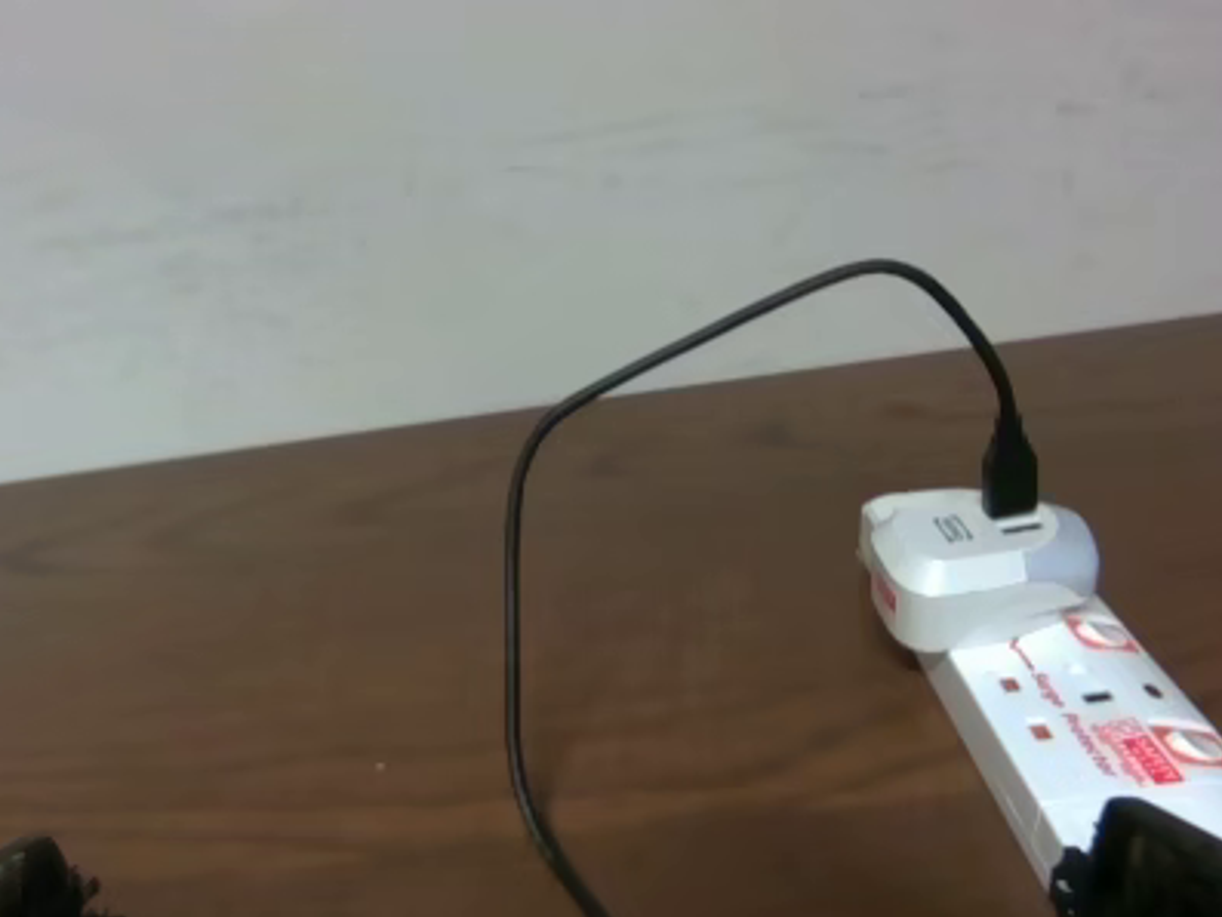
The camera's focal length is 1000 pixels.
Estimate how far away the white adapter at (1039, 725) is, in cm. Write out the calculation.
Physical size ≈ 6.5 cm
Endpoints: (979, 770), (1143, 650)
Size in pixels = √((1143 - 979)² + (770 - 650)²) = 203 px
Depth = focal length × physical size / size in pixels = 1000 × 6.5 / 203 = 32.0 cm
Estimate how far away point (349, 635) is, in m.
0.433
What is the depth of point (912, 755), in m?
0.324
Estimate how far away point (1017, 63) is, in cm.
52.4
